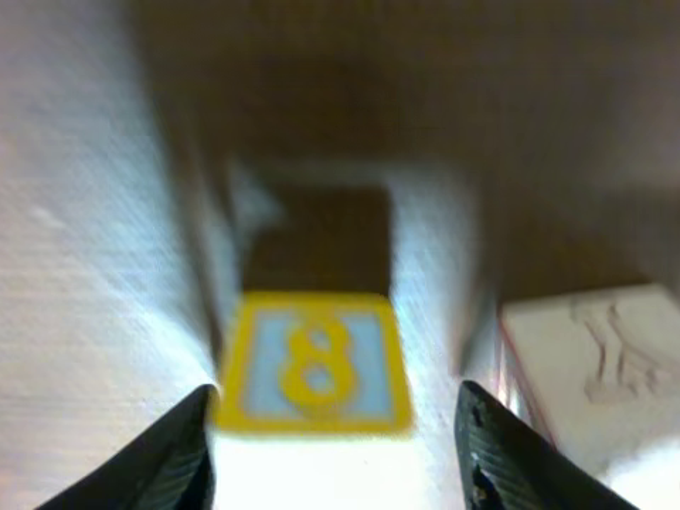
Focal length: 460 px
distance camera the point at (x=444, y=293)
88 mm
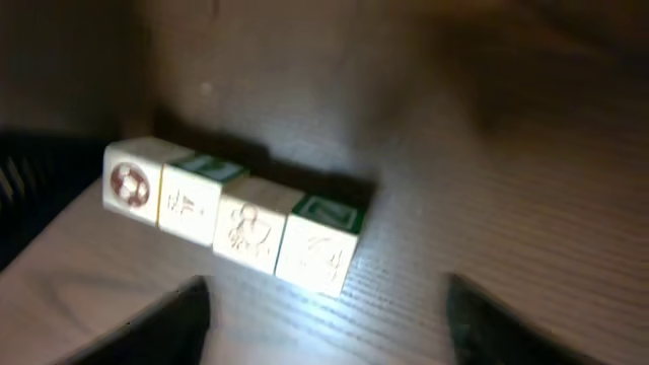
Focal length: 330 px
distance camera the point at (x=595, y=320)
144 mm
